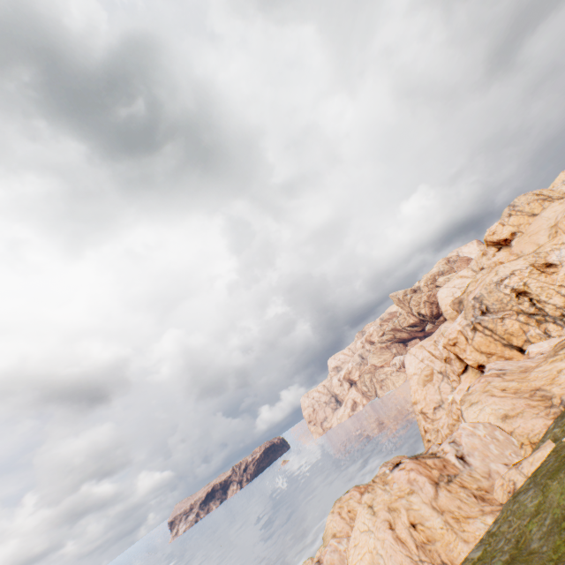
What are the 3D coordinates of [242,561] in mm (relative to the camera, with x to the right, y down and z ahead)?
(-11020, 76652, 77500)

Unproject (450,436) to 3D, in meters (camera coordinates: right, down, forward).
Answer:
(15.74, 14.42, 26.44)

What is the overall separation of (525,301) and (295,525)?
78935mm

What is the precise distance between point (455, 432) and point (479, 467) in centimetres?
405

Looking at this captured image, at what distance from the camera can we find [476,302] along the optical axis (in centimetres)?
5234

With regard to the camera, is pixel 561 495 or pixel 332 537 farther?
pixel 332 537

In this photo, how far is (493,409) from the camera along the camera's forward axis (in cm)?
2839

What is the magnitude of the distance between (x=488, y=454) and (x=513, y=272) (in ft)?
122

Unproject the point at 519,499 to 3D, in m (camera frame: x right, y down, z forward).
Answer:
(14.75, 13.49, 17.58)

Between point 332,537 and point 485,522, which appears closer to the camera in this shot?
point 485,522

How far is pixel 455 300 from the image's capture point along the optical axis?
68375 millimetres

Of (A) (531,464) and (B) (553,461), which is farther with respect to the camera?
(A) (531,464)

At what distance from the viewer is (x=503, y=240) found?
213 ft

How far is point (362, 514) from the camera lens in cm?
2230

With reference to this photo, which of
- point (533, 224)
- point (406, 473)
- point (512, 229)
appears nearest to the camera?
point (406, 473)

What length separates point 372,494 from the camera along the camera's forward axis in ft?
75.9

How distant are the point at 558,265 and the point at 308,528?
3077 inches

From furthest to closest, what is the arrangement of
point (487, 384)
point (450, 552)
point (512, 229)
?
1. point (512, 229)
2. point (487, 384)
3. point (450, 552)

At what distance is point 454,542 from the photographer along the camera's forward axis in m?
18.2

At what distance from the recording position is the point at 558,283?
4438 cm

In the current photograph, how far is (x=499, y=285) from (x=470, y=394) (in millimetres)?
25710

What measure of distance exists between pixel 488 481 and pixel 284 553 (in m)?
67.3

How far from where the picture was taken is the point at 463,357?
54.8 m
